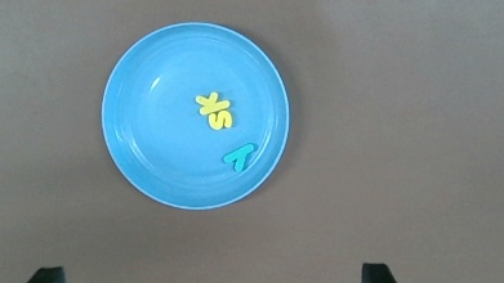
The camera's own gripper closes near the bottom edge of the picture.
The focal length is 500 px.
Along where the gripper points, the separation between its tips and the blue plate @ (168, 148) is 381 mm.
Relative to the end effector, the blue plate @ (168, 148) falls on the left.
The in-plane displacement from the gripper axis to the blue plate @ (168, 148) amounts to 77 mm to the left and 39 mm down.
